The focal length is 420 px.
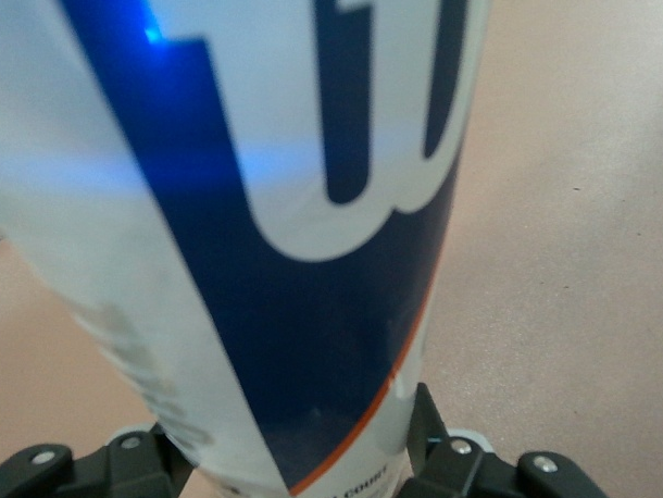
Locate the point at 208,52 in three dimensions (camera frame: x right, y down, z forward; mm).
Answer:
(-12, -20, 43)

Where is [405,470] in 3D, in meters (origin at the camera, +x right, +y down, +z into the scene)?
(0.029, 0.086, 0.161)

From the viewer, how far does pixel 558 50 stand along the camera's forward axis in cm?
42.5

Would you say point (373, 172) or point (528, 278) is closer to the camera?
point (373, 172)

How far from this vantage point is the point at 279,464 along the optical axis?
0.297ft

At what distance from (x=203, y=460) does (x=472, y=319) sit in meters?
0.164

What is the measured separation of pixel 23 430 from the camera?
214mm

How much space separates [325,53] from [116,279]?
0.040 metres

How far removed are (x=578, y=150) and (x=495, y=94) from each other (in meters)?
0.106

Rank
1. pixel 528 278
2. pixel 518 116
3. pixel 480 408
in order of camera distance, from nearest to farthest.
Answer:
pixel 480 408 → pixel 528 278 → pixel 518 116

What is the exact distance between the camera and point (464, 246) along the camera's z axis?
26.0 centimetres

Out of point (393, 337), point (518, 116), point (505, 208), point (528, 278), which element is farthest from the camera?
point (518, 116)

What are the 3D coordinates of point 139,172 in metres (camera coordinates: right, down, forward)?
(-0.021, -0.009, 0.047)

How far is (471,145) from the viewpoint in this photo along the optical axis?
333mm

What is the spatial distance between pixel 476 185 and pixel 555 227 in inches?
2.44

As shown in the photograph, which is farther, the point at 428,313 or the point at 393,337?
the point at 428,313

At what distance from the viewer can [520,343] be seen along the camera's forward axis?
209 millimetres

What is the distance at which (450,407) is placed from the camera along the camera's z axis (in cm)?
19.2

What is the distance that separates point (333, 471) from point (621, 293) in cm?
20.0

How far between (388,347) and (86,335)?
23.7cm

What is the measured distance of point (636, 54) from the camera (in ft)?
1.301

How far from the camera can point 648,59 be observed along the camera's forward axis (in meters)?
0.387

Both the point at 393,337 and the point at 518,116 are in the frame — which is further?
the point at 518,116
